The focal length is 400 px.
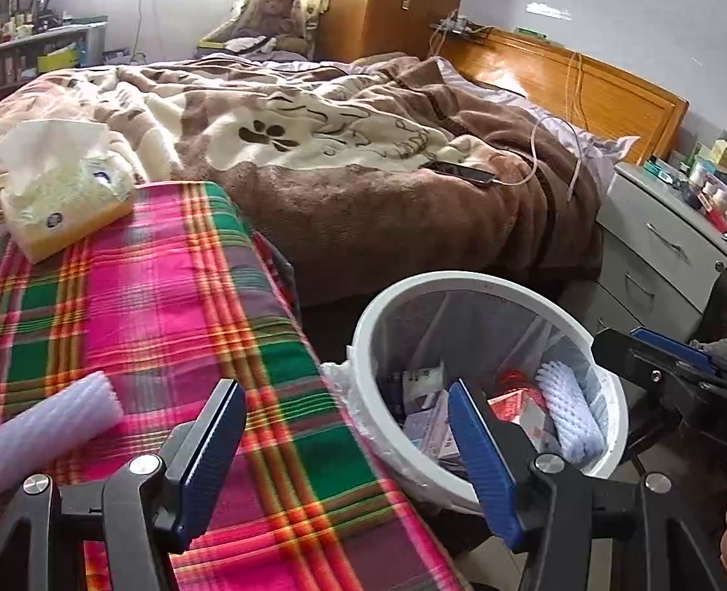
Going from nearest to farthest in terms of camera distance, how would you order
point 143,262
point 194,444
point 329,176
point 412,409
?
point 194,444, point 143,262, point 412,409, point 329,176

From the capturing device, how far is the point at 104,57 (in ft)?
5.768

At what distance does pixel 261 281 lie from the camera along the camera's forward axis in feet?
1.081

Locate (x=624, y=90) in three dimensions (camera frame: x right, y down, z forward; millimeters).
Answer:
(899, -687, 1005)

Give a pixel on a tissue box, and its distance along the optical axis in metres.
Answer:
(61,197), 0.283 metres

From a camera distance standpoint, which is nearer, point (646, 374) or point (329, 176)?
point (646, 374)

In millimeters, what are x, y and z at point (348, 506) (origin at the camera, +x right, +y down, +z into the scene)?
(-7, 115, 196)

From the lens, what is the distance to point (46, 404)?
0.163 metres

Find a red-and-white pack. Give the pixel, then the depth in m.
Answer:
[516,404], 0.269 m

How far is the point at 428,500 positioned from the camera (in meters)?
0.216

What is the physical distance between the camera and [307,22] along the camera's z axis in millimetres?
2141

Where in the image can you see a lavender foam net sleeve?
(45, 433)

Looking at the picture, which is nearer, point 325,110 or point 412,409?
point 412,409

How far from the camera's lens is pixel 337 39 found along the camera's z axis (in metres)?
2.014

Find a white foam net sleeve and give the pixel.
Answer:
(565, 404)

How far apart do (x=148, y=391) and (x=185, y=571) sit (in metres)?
0.119

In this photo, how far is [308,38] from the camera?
223.0cm

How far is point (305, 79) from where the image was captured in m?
1.315

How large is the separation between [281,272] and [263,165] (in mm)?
222

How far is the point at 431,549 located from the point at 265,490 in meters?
0.097

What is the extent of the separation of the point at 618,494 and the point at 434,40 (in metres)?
2.138

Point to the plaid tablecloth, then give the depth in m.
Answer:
(148, 294), 0.285 m
